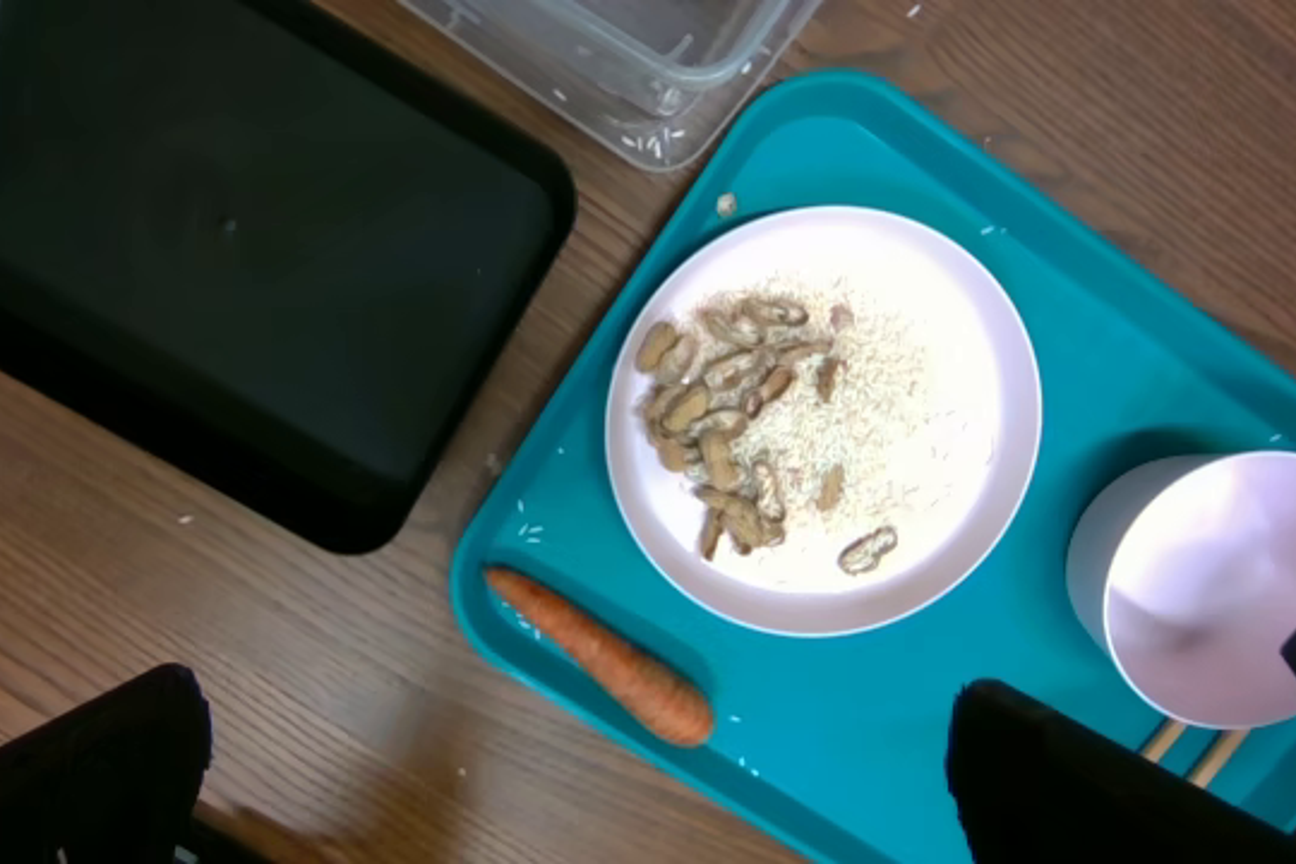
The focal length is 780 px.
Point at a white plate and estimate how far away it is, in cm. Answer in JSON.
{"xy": [843, 241], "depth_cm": 33.2}
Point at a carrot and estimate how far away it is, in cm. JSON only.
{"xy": [644, 685], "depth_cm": 35.0}
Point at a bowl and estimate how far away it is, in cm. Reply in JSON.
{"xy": [1206, 572], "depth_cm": 35.6}
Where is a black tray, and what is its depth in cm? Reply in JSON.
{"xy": [32, 207], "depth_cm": 33.7}
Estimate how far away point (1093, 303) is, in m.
0.34
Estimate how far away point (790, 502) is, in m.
0.35
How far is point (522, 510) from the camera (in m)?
0.36
